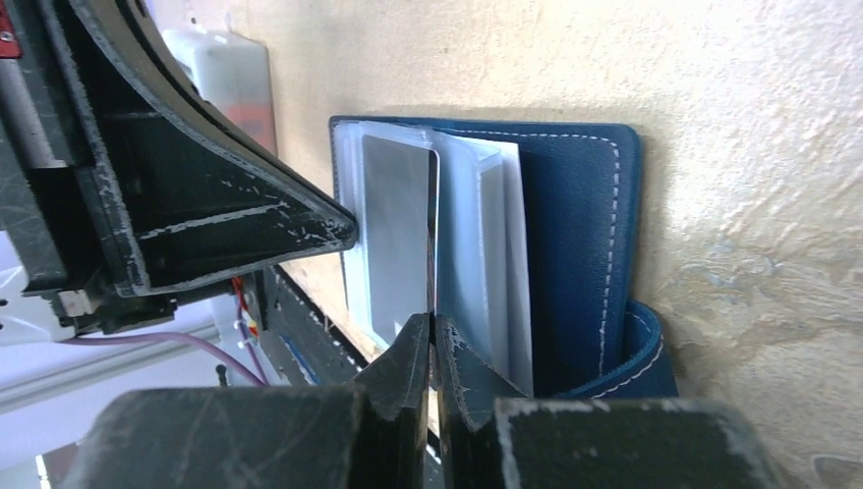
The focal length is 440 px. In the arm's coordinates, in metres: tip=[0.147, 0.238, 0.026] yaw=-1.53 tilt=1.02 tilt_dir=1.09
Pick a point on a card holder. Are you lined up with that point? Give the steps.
Card holder: at (600, 356)
Going straight down, the gripper lands at: (479, 311)
Offset right in the picture ~ 0.054 m
Offset up in the picture ~ 0.013 m, ignoring height (the point only appears below the landing spot because of the viewpoint)
Picture right, in the arm's axes = (cos(yaw), sin(yaw)) = (cos(-1.53), sin(-1.53)) = (0.041, -0.999)
Picture up, in the arm's axes = (-sin(yaw), cos(yaw)) = (0.999, 0.041)
Move = offset right * picture right + offset up * picture up = 0.054 * (0.041, -0.999) + 0.013 * (0.999, 0.041) = (0.015, -0.053) m
Goal = tip + move = (0.147, 0.238) + (0.015, -0.053) = (0.162, 0.185) m
Distance to move = sqrt(0.015**2 + (-0.053)**2) = 0.055 m
Lined up (within 0.02 m)? 0.055 >= 0.02, so no
